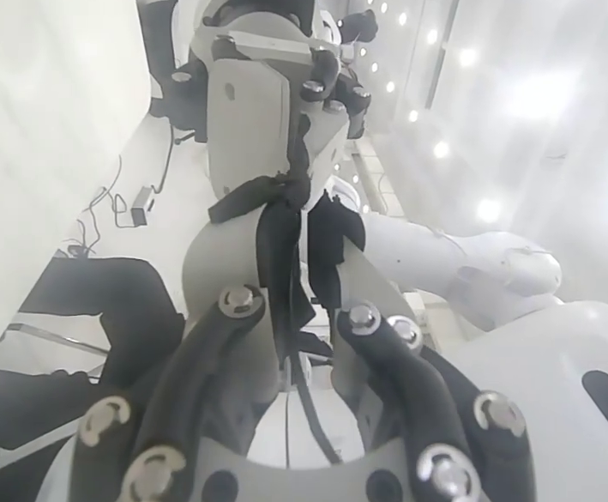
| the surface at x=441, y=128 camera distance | 582 centimeters |
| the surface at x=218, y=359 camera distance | 8 centimeters |
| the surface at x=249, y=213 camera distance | 12 centimeters |
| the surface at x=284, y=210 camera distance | 12 centimeters |
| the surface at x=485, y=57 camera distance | 493 centimeters |
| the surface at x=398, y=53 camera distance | 629 centimeters |
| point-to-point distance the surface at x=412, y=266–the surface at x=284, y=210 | 43 centimeters |
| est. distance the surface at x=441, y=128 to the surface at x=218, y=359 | 645 centimeters |
